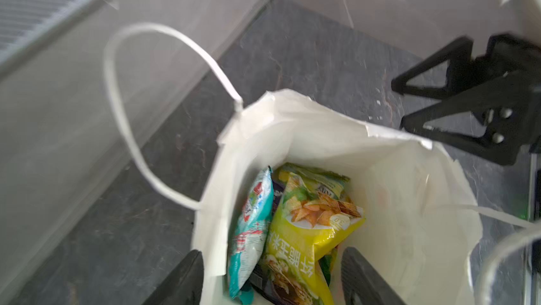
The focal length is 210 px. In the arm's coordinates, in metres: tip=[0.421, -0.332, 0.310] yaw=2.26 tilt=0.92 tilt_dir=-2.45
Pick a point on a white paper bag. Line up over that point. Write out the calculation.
White paper bag: at (397, 191)
Going straight down, the gripper lands at: (270, 256)
Error right in the picture ≈ 0.137 m
Error up in the picture ≈ 0.058 m
Picture right, in the arm's axes = (cos(yaw), sin(yaw)) = (cos(2.26), sin(2.26)) = (-0.636, 0.772)
Picture up, in the arm's axes = (-sin(yaw), cos(yaw)) = (-0.772, -0.636)
Move = error right · picture right + error up · picture up = 0.137 · (-0.636, 0.772) + 0.058 · (-0.772, -0.636) = (-0.132, 0.069) m
Goal = tip + move = (0.421, -0.332) + (-0.132, 0.069) = (0.289, -0.263) m
Length of the move = √((-0.132)² + 0.069²) = 0.149 m
Already lined up (within 0.02 m)? 0.149 ≥ 0.02, so no
